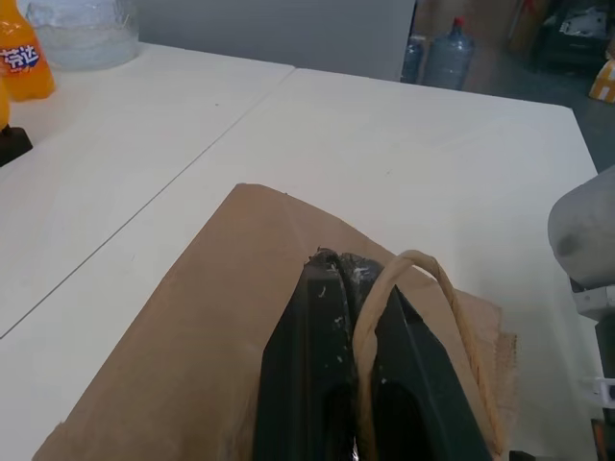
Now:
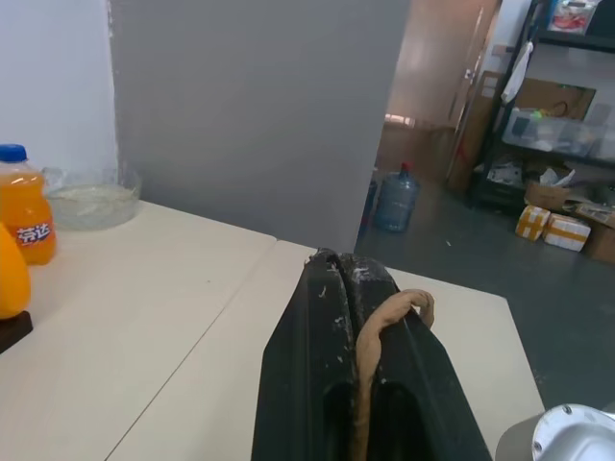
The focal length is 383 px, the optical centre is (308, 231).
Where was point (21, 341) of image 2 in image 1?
[21, 157]
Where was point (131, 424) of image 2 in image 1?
[126, 221]
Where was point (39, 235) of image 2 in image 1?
[27, 60]
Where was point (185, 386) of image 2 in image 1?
[184, 190]
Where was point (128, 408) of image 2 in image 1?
[123, 208]
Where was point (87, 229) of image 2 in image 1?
[87, 67]
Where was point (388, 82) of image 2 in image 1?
out of view
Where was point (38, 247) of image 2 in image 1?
[30, 75]
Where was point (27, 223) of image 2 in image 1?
[9, 43]
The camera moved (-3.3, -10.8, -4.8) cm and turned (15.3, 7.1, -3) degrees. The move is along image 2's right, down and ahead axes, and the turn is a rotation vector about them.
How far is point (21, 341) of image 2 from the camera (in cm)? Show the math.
Match in image 1: (21, 157)
Lens distortion: small
Without the rotation = (21, 157) rotated by (-15.3, -7.1, 3) degrees = (-51, 240)
Shift in y = 240 - 341 = -101 px
Pixels from centre = 240 - 231 = 9 px
Depth = (focal length * move down - pixels from centre * move ahead) / shift = (383 * (-10.8) - 9 * (-4.8)) / (-101) = (-4136.4 - (-43.2)) / (-101) = -4093.2 / (-101) = 40.5 cm
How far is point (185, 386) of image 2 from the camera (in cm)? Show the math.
Match in image 1: (184, 190)
Lens distortion: small
Without the rotation = (184, 190) rotated by (-15.3, -7.1, 3) degrees = (128, 285)
Shift in y = 285 - 386 = -101 px
Pixels from centre = 285 - 231 = 54 px
Depth = (focal length * move down - pixels from centre * move ahead) / shift = (383 * (-10.8) - 54 * (-4.8)) / (-101) = (-4136.4 - (-259.2)) / (-101) = -3877.2 / (-101) = 38.4 cm
